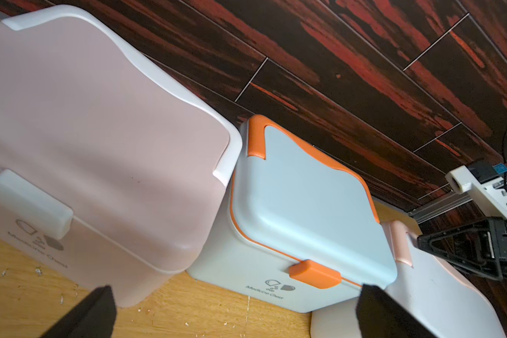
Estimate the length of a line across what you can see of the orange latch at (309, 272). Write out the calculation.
Actual size ≈ 5.1 cm
Edge pixels: (292, 265), (339, 284)
Size in pixels = √((339 − 292)² + (284 − 265)²) = 51 px
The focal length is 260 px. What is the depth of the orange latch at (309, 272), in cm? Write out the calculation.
Depth = focal length × actual size ÷ size in pixels = 260 × 5.1 ÷ 51 = 26.0 cm
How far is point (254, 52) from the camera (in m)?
0.441
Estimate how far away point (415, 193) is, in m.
0.753
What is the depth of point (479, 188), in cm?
33.7
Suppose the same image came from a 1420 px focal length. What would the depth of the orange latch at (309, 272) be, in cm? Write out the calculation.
Depth = focal length × actual size ÷ size in pixels = 1420 × 5.1 ÷ 51 = 142.0 cm
